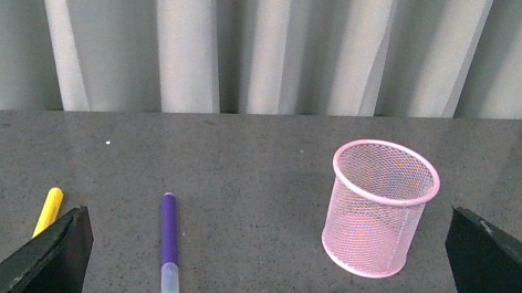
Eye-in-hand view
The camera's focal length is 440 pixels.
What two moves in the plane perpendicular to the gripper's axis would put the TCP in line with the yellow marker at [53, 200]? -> Left: 18.8 cm, then down: 22.3 cm
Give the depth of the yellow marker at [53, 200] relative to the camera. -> 46.2 cm
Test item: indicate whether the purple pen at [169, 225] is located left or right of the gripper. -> Left
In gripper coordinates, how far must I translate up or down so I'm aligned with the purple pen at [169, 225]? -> Down: 23.0 cm
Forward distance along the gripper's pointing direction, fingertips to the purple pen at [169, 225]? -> 25.8 cm
